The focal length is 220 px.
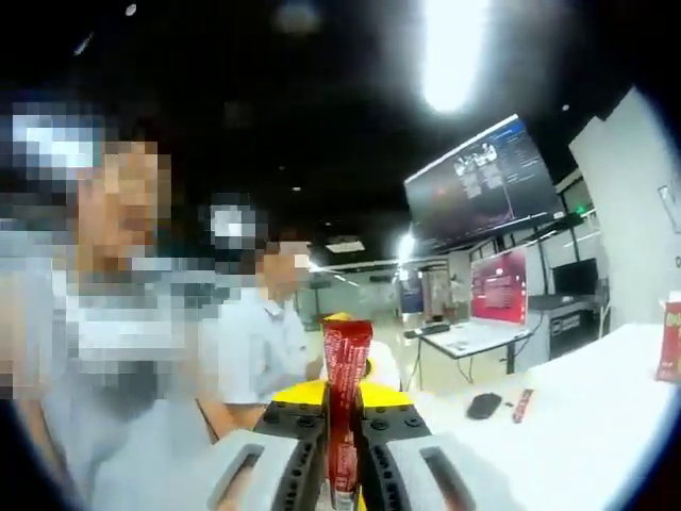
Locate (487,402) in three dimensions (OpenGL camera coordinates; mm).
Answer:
(310, -273, -346)

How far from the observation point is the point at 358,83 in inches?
55.87

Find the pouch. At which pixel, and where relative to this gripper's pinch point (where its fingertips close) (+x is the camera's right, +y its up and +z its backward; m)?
[344, 399], offset (-0.010, -0.001, 0.038)

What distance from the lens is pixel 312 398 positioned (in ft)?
0.285

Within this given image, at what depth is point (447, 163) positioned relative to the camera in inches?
27.38

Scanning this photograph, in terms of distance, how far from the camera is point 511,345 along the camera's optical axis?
24.00 inches

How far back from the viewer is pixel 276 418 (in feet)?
0.226

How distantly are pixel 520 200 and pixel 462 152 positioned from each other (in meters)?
0.280

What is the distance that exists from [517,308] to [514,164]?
1.400ft

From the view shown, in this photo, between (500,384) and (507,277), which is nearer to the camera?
(500,384)

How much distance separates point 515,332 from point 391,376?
52.8 centimetres

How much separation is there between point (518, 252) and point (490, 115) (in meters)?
2.102

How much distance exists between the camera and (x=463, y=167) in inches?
25.13

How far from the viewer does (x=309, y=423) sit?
2.69 inches

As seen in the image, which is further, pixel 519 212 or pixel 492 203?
pixel 492 203

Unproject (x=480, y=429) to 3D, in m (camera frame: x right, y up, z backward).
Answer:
(0.259, -0.290, -0.286)

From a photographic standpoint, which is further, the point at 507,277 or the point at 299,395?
the point at 507,277

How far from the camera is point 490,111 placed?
4.711 feet
